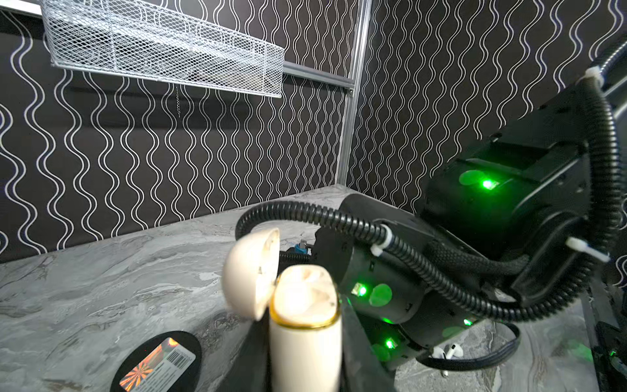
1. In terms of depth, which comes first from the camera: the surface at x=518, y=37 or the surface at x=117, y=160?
The surface at x=117, y=160.
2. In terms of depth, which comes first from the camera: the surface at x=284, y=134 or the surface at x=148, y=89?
The surface at x=148, y=89.
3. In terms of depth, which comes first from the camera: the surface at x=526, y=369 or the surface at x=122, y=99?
The surface at x=526, y=369.
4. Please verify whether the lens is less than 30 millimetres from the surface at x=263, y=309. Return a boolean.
False
